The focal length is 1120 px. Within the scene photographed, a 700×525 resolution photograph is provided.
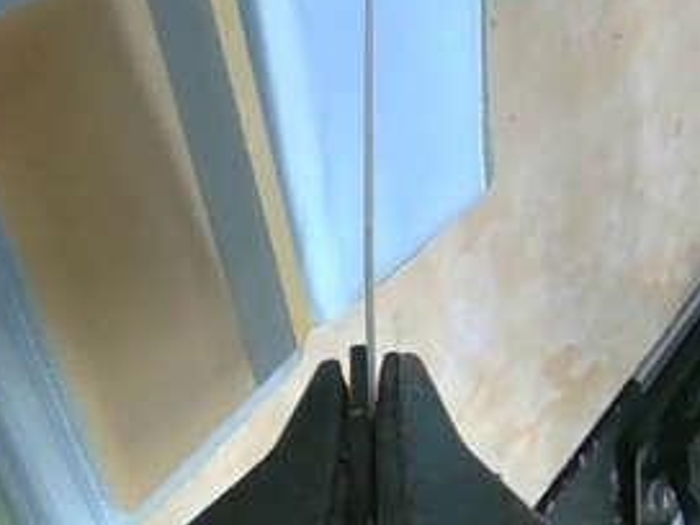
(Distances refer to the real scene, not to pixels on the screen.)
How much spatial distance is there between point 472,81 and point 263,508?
168 millimetres

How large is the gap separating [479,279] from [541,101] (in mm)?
53

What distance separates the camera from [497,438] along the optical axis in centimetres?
33.7

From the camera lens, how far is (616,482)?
42.6 centimetres

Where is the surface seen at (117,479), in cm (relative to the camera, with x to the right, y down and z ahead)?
(-3.8, 3.5, 18.3)

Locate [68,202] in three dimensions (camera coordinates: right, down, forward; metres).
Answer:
(-0.041, -0.009, 0.162)

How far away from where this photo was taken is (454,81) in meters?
0.24

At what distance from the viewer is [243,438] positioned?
0.760 feet

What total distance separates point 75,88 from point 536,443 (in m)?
0.24

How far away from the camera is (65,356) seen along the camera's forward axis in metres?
0.17

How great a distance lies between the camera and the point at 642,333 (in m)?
0.42

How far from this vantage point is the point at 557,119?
320mm

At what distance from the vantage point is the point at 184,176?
0.18 m

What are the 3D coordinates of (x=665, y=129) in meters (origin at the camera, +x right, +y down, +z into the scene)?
(0.113, -0.047, 0.395)

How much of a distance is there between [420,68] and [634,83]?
157mm

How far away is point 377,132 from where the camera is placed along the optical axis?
225mm
